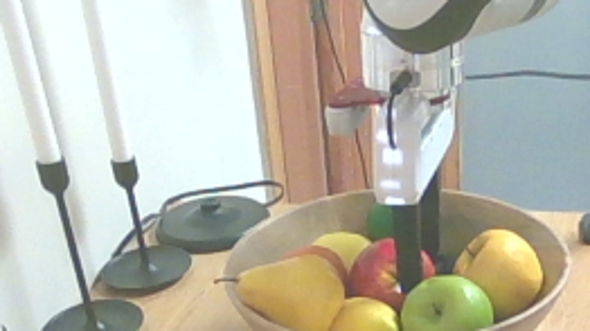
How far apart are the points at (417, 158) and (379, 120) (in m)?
0.043
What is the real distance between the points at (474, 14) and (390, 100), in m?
0.117
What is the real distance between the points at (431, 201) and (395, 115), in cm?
17.9
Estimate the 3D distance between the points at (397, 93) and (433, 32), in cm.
9.7
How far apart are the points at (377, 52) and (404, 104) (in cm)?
5.8
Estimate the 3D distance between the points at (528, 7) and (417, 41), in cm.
9.9
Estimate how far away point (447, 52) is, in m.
0.724
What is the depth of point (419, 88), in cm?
72.8
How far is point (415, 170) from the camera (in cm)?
70.1
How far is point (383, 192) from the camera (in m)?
0.711
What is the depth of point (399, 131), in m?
0.693
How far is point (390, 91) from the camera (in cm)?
68.7
